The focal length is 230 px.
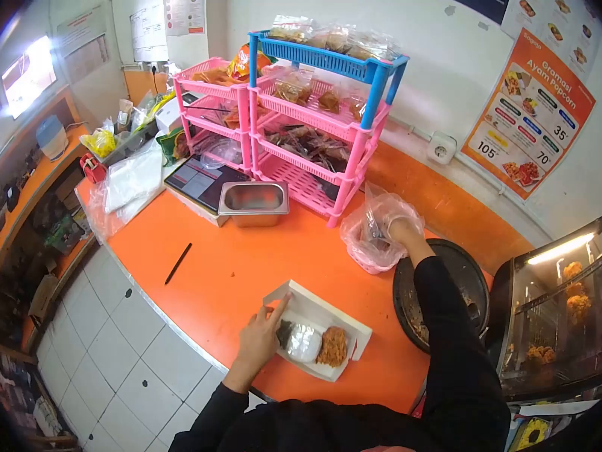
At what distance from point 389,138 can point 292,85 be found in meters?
0.388

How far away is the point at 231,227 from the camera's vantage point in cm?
63.8

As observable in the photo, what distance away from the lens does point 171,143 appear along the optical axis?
0.669m

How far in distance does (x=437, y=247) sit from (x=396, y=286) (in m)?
0.198

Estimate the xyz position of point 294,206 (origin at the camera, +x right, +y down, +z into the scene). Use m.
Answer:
(-0.019, -0.058, 0.687)

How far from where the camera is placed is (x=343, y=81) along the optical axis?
0.504m

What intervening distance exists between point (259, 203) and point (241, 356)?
0.455 m

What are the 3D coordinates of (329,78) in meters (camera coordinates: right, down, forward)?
(0.072, -0.387, 0.513)

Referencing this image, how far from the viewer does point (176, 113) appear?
2.214 feet

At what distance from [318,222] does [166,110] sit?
2.381 feet

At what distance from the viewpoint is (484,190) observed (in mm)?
567

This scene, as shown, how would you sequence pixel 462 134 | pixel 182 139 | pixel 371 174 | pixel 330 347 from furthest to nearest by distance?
1. pixel 371 174
2. pixel 182 139
3. pixel 462 134
4. pixel 330 347

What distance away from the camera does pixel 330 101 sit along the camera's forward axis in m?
0.503

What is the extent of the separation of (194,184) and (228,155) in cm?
14.7

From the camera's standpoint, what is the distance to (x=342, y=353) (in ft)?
1.441

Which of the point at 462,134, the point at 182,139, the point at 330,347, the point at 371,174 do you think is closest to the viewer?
the point at 330,347

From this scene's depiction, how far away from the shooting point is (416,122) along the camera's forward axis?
0.591 m

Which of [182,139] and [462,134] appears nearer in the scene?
[462,134]

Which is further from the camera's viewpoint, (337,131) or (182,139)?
(182,139)

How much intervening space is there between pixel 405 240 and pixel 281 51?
48.8 centimetres

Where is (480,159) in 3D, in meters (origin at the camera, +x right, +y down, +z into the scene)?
(0.545, -0.203, 0.525)

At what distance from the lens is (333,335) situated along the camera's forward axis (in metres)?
0.448
